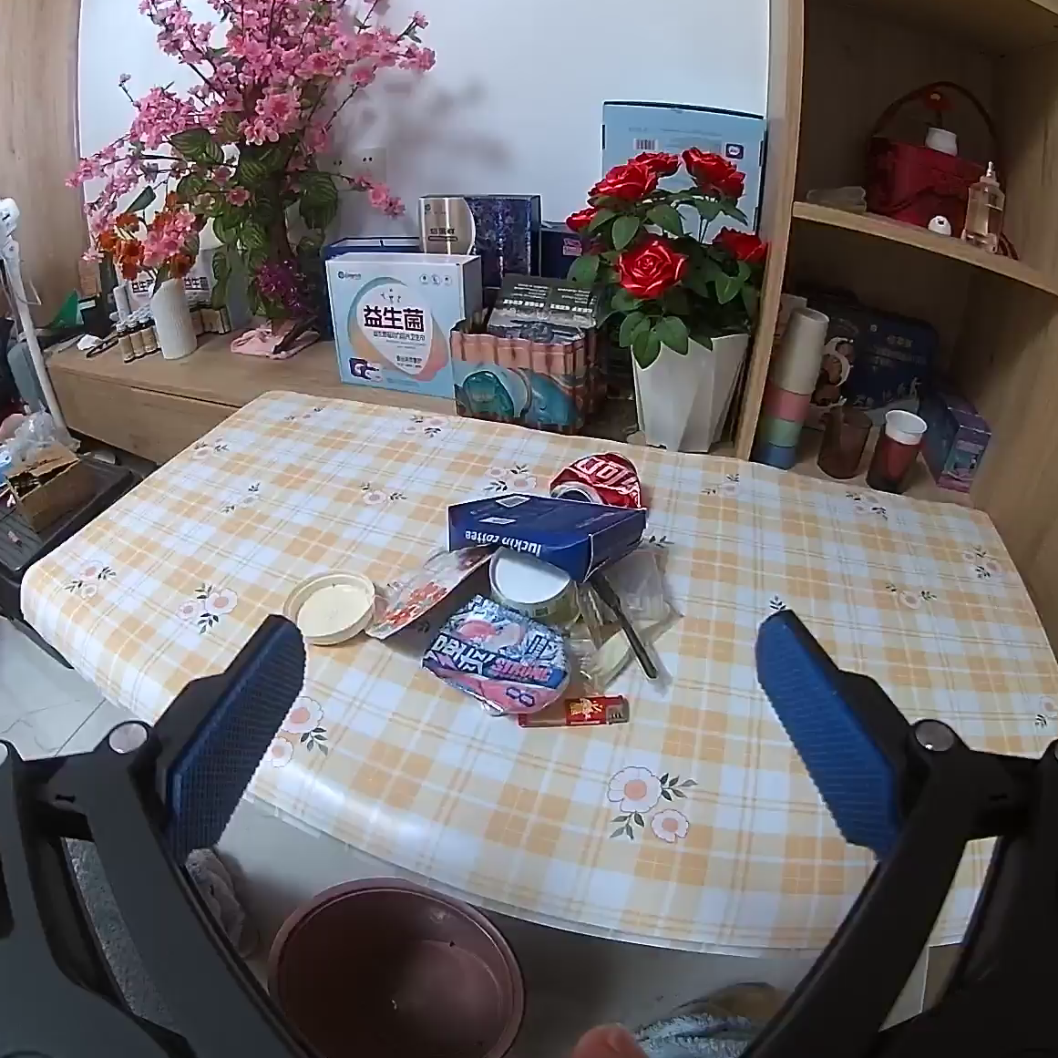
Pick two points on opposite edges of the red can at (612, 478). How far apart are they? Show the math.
Physical span ≈ 9.3 cm
Opposite edges: (561, 470), (641, 484)
Span in the image = √((641 - 561)² + (484 - 470)²) = 81 px
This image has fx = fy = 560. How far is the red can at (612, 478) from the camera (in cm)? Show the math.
Distance = focal length × physical span / span in the image = 560 × 9.3 / 81 = 64.3 cm
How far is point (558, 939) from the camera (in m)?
0.582
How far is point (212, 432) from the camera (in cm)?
79.5
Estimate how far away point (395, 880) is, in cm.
45.4
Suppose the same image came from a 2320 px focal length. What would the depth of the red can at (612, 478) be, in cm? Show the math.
Distance = focal length × physical span / span in the image = 2320 × 9.3 / 81 = 266.4 cm
